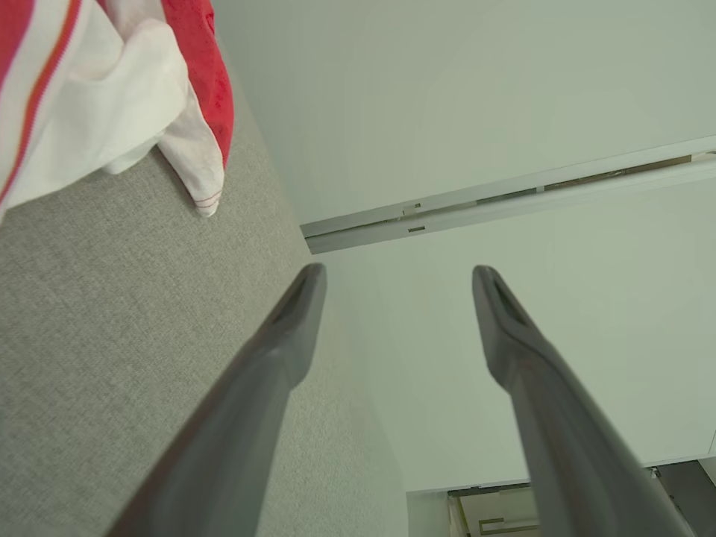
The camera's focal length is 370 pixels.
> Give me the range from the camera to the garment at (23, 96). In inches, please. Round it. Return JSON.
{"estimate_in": 4}
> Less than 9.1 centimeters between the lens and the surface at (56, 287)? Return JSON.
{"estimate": false}
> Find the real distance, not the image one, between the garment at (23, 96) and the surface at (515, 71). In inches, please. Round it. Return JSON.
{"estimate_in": 26}
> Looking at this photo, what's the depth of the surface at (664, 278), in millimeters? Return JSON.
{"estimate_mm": 735}
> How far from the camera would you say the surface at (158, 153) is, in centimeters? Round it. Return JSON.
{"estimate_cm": 23}
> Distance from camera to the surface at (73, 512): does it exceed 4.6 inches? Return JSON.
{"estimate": true}
